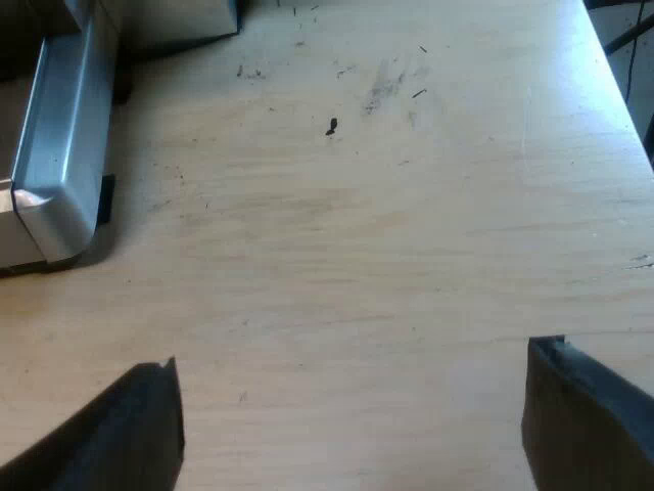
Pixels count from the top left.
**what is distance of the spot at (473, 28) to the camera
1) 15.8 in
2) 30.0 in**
1

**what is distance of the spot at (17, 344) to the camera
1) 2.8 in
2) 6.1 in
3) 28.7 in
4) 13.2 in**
4

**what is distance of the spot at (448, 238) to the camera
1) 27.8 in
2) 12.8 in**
2

